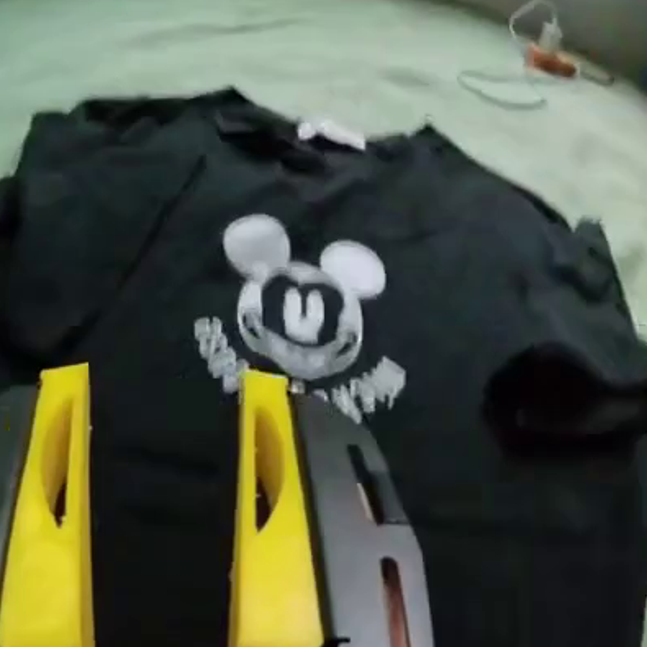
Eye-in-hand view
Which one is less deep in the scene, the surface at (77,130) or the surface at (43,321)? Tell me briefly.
the surface at (43,321)
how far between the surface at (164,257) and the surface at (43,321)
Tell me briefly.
About 0.091 meters apart.
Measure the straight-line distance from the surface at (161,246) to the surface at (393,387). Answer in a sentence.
They're about 0.177 meters apart.
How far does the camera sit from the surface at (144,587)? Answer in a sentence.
The depth is 0.174 meters.
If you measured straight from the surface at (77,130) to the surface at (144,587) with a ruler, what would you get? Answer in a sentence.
I'd say 0.377 meters.
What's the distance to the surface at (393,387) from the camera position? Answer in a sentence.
The surface at (393,387) sits about 0.274 meters away.
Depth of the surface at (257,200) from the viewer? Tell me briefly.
Depth: 0.339 meters.
